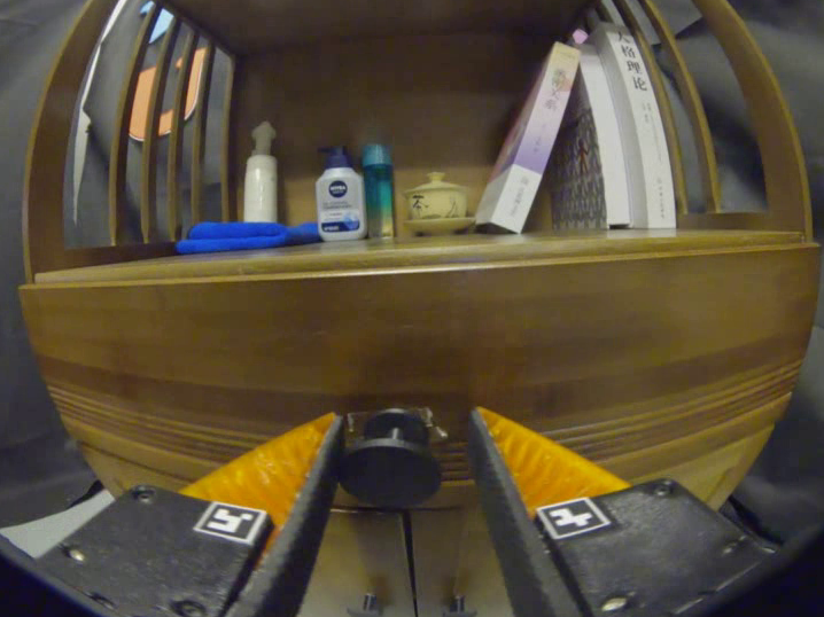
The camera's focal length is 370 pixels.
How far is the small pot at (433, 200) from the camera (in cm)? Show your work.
True size: about 7.0 cm
Edge pixels: (405, 197), (466, 193)
Apparent size = sqrt((466 - 405)^2 + (197 - 193)^2) = 61 px
Distance = focal length * true size / apparent size = 370 * 7.0 / 61 = 42.5 cm
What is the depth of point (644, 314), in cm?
13.3
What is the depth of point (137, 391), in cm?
15.3
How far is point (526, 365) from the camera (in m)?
0.140
